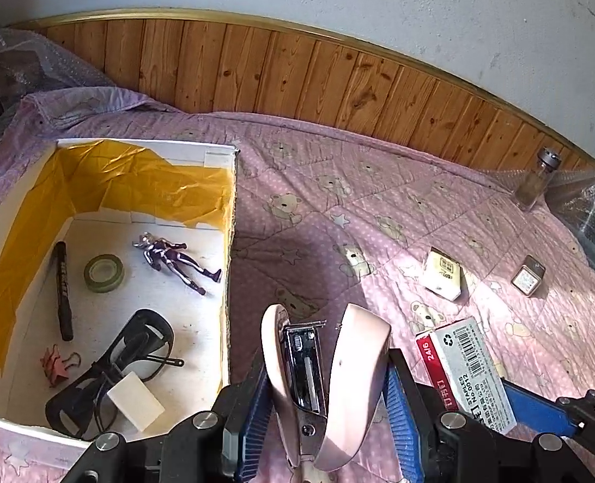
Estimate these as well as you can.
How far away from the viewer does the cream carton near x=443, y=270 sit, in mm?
Roughly 421 mm
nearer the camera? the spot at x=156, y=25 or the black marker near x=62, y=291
The black marker near x=62, y=291
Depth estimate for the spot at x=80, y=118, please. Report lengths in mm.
Roughly 553 mm
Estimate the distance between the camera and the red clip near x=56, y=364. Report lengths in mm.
Roughly 230 mm
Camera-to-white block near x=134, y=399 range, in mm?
Roughly 222 mm
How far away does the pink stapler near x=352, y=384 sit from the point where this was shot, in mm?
Roughly 93 mm
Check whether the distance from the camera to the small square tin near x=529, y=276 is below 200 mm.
No
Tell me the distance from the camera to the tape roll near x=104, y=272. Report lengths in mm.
Roughly 329 mm
